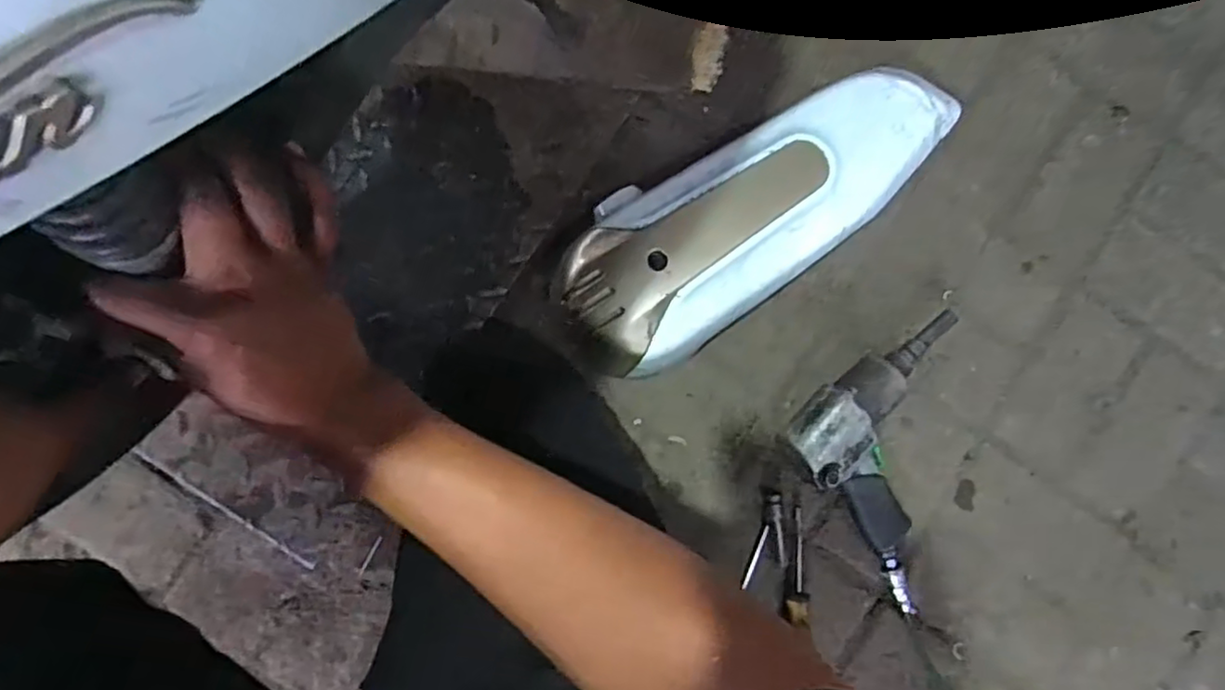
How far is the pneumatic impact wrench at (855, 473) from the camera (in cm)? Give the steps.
Edge pixels: (945, 309), (903, 614)
True size across the view ≈ 32.8 cm
Size in pixels = sqrt((945 - 903)^2 + (614 - 309)^2) = 308 px
Focal length ≈ 660 px
Depth = focal length * true size / size in pixels = 660 * 32.8 / 308 = 70.3 cm
